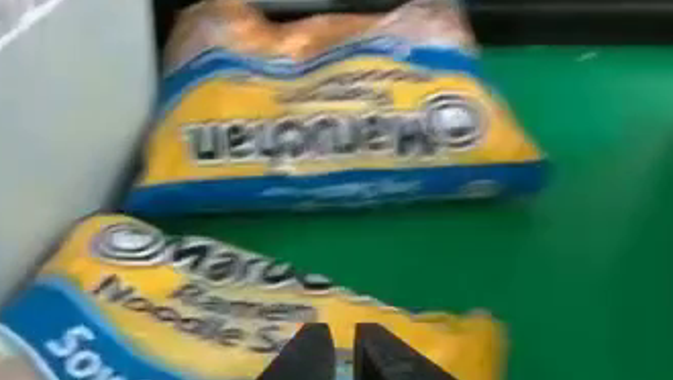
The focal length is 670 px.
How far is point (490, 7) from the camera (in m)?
0.31
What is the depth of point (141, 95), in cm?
22.1
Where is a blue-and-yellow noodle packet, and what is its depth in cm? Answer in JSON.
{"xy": [333, 109], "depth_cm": 21.9}
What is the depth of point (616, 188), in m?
0.24
